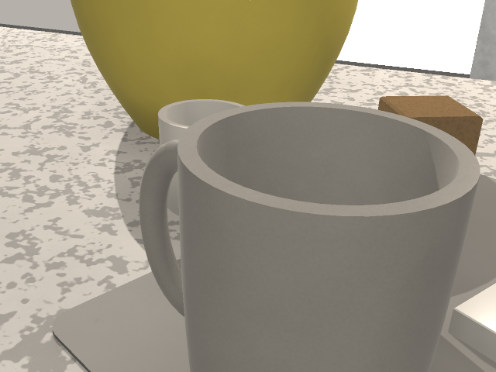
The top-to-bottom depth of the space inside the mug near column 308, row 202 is 9.5 cm.
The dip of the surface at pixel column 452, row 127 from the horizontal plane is 90°.
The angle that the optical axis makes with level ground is 26°.
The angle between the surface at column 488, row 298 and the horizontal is 0°.
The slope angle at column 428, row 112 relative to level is 0°.
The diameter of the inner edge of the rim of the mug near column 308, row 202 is 6.6 cm.
